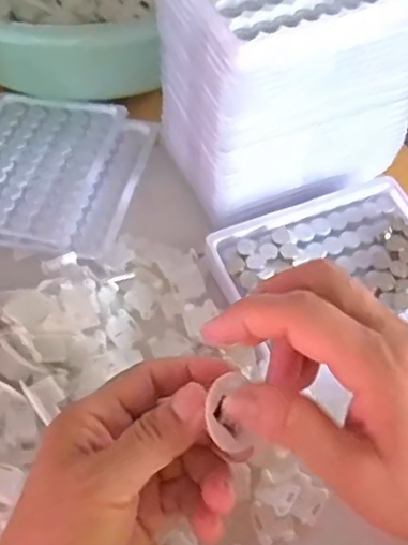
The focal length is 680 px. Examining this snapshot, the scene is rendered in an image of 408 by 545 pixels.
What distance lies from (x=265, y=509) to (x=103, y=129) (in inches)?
10.88

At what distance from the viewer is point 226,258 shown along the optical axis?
39.7cm

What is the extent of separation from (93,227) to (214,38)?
5.51 inches

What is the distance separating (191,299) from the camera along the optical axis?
15.68 inches

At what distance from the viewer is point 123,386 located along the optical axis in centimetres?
30.1

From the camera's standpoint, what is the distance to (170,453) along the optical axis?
0.273 meters

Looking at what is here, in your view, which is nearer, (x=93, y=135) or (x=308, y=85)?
(x=308, y=85)

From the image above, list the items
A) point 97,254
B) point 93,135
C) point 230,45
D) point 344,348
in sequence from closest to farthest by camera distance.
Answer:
point 344,348 < point 230,45 < point 97,254 < point 93,135

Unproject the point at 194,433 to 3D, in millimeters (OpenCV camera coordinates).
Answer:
(-4, 66, 276)

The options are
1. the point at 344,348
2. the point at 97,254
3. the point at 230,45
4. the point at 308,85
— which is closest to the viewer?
the point at 344,348

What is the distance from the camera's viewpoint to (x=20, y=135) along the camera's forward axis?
473mm

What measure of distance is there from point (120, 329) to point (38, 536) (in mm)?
144

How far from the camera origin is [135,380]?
303mm

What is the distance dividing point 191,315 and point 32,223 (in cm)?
11.7

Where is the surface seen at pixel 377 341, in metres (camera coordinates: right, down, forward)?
(0.062, 0.025, 0.240)

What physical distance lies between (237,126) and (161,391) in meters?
0.146

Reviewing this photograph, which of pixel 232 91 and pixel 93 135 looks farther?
pixel 93 135

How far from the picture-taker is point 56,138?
469mm

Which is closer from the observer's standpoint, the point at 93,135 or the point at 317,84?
the point at 317,84

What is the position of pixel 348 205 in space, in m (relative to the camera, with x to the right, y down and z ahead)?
(0.090, -0.041, 0.425)

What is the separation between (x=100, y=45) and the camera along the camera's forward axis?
0.451 meters

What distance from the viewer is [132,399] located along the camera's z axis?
0.982ft

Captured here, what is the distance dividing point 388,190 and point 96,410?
23.9cm
